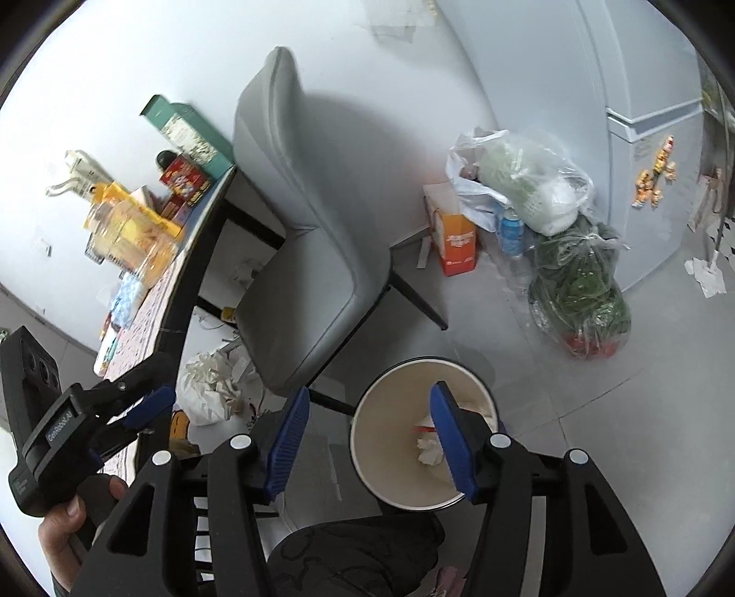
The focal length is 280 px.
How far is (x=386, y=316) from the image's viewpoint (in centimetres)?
105.5

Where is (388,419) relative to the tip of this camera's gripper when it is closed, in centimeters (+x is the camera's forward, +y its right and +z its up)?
(38.5, 3.9, -16.2)

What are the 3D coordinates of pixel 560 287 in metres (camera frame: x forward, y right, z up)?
(0.541, 0.447, 0.064)

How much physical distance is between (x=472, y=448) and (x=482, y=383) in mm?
326

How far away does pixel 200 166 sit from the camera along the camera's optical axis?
0.63m

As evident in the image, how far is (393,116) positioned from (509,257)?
52.9cm

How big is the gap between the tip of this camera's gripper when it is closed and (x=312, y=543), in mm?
297

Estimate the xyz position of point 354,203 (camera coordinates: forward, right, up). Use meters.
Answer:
(0.498, -0.024, 0.208)

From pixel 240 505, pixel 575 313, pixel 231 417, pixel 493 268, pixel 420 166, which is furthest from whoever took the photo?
pixel 231 417

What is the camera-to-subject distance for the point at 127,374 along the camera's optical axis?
0.12 metres

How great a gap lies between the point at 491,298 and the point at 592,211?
1.592 feet

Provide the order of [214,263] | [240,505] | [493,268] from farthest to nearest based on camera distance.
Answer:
[214,263] → [493,268] → [240,505]

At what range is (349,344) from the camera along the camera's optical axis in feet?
3.56

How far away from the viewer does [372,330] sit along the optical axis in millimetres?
1058

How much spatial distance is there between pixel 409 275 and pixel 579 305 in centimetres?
66.4

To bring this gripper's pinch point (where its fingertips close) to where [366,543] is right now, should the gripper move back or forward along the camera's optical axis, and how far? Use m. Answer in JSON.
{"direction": "forward", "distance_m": 0.173}

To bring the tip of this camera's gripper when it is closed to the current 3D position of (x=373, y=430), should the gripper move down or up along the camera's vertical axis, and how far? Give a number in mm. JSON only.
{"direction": "down", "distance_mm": 172}

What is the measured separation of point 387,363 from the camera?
38.17 inches

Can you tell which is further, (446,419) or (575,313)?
(575,313)

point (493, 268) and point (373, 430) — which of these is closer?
point (373, 430)

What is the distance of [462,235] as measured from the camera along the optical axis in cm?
81.7

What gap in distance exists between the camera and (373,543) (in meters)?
0.31

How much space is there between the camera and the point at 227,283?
1.11m

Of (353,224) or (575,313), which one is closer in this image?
(353,224)

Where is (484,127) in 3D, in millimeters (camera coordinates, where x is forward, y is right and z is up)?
(711, 381, 608)

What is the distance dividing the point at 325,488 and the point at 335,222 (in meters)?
0.89

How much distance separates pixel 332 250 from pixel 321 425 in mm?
665
